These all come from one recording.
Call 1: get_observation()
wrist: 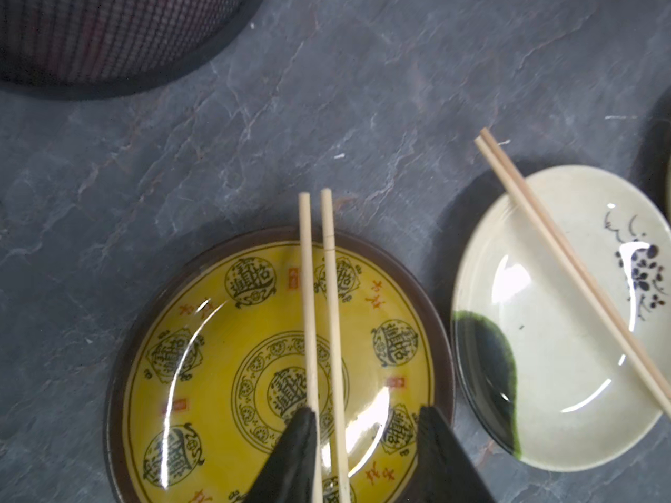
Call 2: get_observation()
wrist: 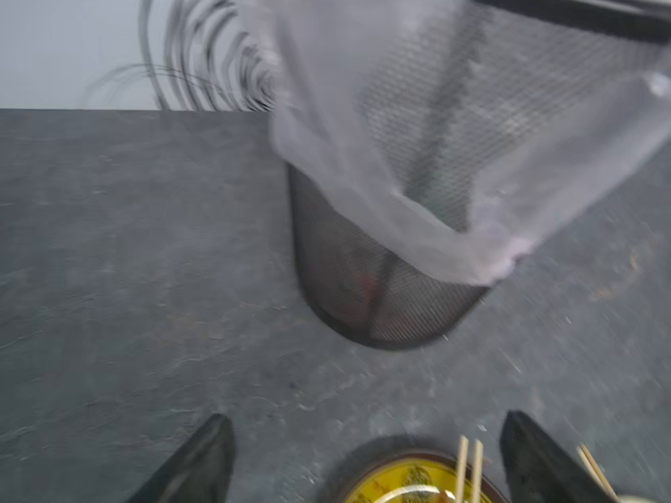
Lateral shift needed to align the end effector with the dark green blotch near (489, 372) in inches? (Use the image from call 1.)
Right 2.6 in.

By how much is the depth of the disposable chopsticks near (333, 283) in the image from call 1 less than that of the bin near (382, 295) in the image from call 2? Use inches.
3.2 in.

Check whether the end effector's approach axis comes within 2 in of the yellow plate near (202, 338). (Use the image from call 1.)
No.

